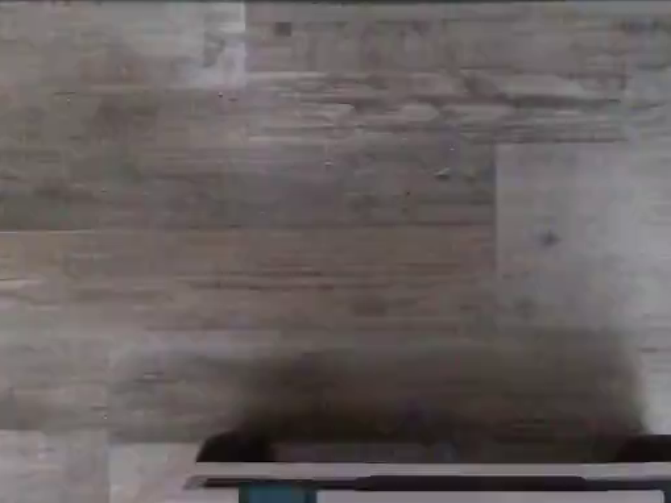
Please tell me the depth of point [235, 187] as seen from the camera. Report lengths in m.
0.799
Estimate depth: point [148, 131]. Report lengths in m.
0.803
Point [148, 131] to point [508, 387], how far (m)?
0.441
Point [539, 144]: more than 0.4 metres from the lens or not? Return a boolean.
True
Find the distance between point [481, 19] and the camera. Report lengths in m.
0.781
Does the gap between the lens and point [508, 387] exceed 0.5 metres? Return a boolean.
True
